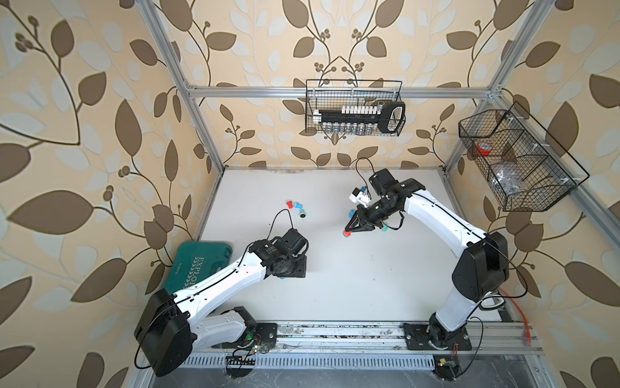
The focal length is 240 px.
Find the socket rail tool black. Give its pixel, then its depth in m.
(387, 116), 0.846 m
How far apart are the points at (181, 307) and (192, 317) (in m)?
0.029
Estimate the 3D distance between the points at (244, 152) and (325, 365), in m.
0.945
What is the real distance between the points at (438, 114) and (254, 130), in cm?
81.3
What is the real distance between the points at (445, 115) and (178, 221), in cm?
118.3
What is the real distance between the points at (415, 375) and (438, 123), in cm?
95.2
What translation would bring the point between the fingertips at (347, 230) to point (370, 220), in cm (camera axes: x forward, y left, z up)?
-7.1, -6.1, 4.1
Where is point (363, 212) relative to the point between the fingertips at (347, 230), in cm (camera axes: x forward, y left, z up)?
-7.6, -3.7, 6.7
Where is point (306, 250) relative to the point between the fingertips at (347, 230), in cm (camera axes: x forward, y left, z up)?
-13.1, 13.0, -3.4
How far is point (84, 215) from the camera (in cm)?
56.5
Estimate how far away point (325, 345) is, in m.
0.747
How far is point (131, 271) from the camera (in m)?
0.680
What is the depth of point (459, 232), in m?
0.496
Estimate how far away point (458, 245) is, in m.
0.491
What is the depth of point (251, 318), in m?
0.676
